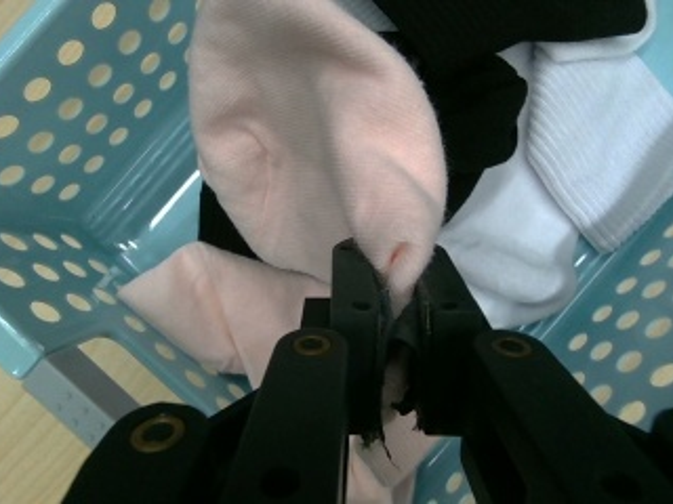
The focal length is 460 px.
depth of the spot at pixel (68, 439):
20.8cm
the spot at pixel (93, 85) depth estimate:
15.6cm
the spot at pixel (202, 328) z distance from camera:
17.3cm
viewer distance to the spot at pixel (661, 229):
18.9cm
